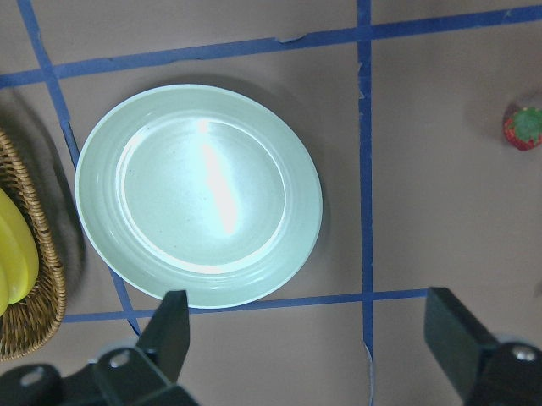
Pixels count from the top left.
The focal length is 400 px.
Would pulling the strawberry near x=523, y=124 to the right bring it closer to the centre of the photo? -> no
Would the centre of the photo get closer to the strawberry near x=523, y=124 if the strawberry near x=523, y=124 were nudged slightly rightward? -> no
